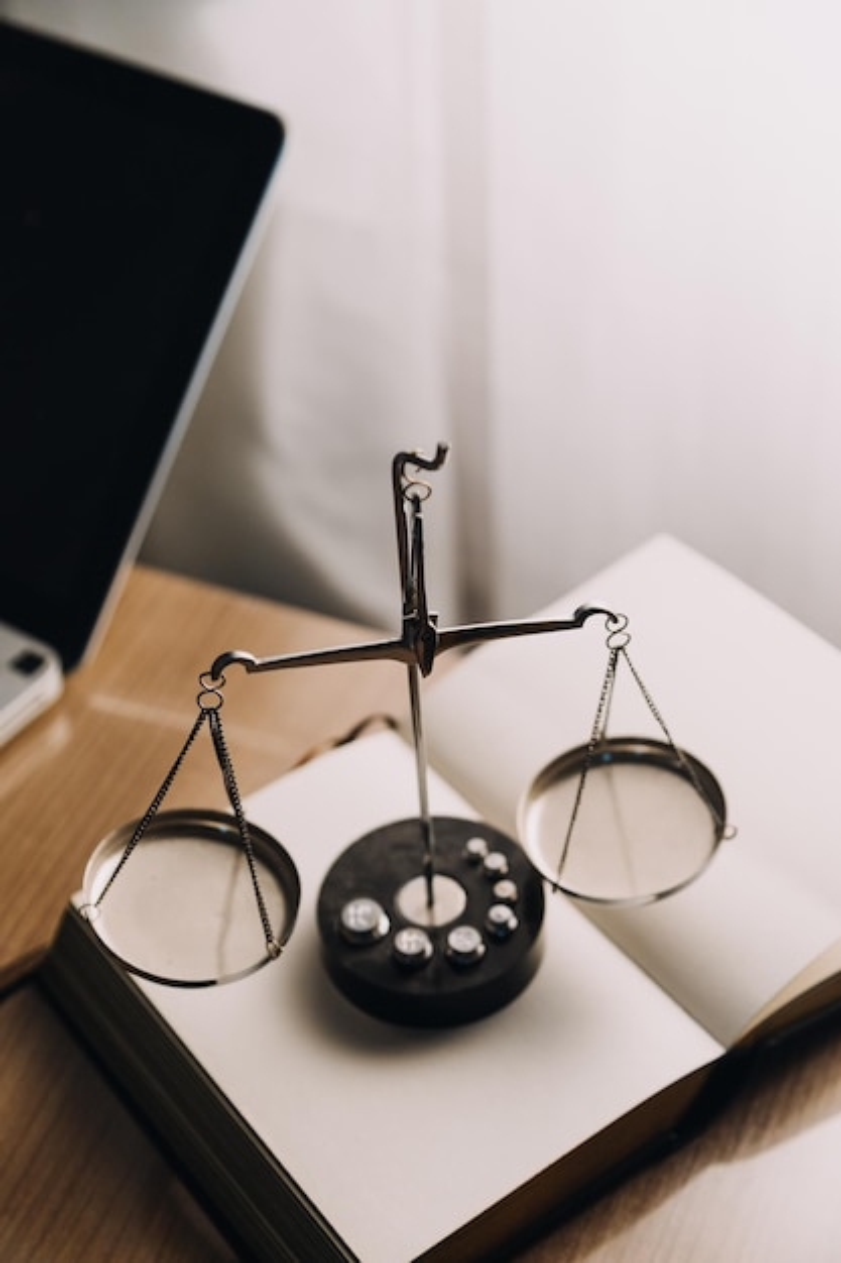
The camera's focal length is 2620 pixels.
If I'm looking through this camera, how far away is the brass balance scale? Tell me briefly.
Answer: Roughly 91.0 cm from the viewpoint.
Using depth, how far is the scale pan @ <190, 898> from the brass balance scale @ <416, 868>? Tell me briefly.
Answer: 8.9 cm
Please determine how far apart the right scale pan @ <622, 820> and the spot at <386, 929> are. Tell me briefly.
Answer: The distance is about 8.9 cm.
